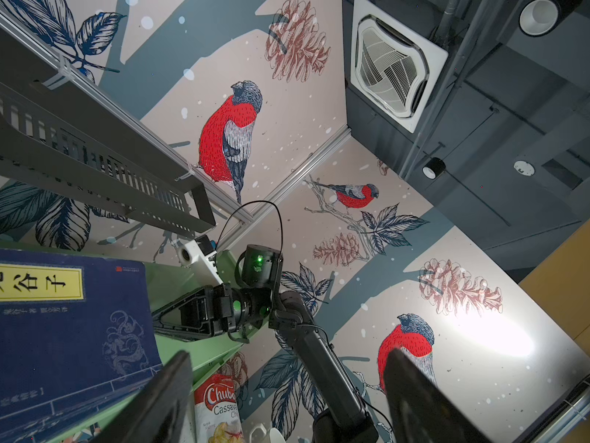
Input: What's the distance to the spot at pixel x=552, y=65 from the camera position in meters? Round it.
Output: 1.5 m
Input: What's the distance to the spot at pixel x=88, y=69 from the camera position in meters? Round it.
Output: 0.4 m
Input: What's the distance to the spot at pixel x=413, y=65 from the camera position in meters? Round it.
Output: 2.0 m
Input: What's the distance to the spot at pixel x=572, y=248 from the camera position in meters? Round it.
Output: 1.4 m
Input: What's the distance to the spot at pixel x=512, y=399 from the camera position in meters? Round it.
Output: 0.7 m
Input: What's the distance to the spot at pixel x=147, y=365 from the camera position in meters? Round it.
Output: 0.3 m
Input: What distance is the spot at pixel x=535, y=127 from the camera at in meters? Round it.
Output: 2.4 m
